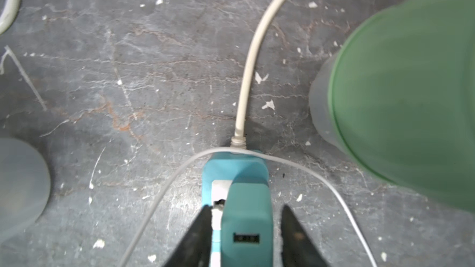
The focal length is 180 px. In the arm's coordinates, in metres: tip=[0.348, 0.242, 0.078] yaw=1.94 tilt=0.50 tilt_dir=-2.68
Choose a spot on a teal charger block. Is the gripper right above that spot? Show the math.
Teal charger block: pixel (246, 227)
Going straight down, the gripper lands at: (249, 213)
Gap right in the image ≈ -0.001 m
Gap up in the image ≈ 0.001 m
Image right, in the arm's axes = (cos(yaw), sin(yaw)) = (cos(1.94), sin(1.94)) = (-0.361, 0.933)
Image up, in the arm's axes = (-sin(yaw), cos(yaw)) = (-0.933, -0.361)
Move = gap right × image right + gap up × image up = -0.001 × (-0.361, 0.933) + 0.001 × (-0.933, -0.361) = (-0.001, -0.001) m
Target = tip + move = (0.348, 0.242) + (-0.001, -0.001) = (0.347, 0.241) m
Distance to move = √((-0.001)² + (-0.001)²) = 0.001 m
Lined up (within 0.02 m)? 0.001 < 0.02, so yes
